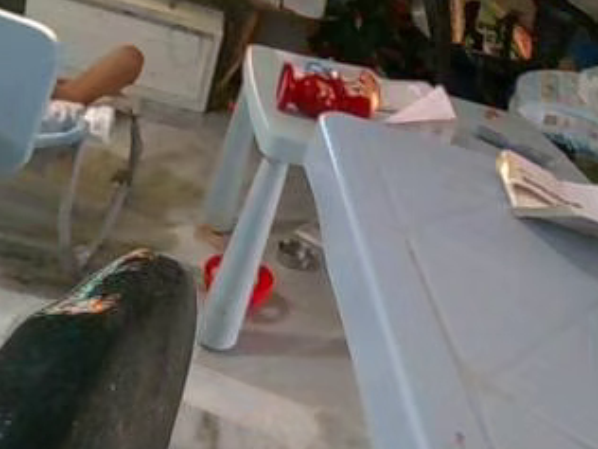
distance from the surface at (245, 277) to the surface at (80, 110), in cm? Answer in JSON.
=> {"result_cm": 46.1}
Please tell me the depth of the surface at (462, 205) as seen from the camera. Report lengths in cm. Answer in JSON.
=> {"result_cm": 50.1}
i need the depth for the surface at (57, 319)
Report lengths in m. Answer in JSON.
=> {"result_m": 0.078}
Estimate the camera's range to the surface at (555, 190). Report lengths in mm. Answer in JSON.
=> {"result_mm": 578}
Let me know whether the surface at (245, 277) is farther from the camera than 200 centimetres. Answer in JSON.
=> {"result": false}
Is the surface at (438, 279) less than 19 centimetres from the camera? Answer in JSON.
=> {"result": false}
